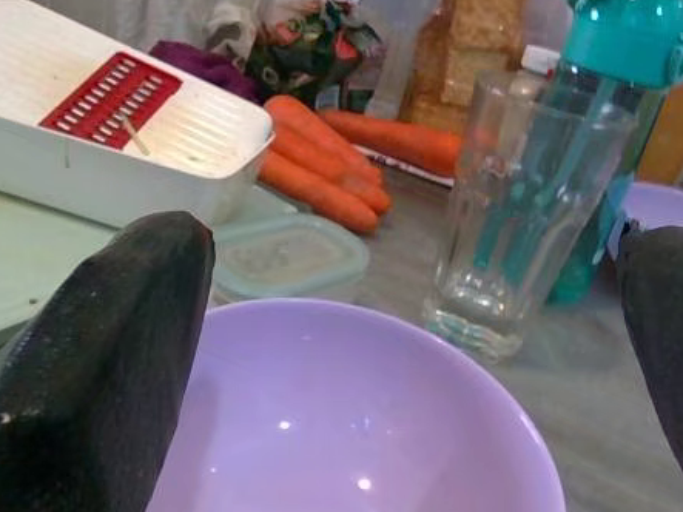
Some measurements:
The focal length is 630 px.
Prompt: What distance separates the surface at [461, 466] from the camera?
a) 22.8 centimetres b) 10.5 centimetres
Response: a

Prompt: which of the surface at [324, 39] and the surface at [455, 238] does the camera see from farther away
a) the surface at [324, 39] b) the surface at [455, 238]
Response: a

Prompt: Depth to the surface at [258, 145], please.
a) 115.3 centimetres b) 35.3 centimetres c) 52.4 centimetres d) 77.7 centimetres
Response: b

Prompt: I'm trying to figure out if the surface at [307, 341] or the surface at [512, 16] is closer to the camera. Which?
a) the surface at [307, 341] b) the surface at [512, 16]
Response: a

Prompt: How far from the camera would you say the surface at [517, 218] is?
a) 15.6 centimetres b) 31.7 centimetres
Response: b

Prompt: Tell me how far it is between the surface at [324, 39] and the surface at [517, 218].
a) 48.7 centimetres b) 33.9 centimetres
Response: b

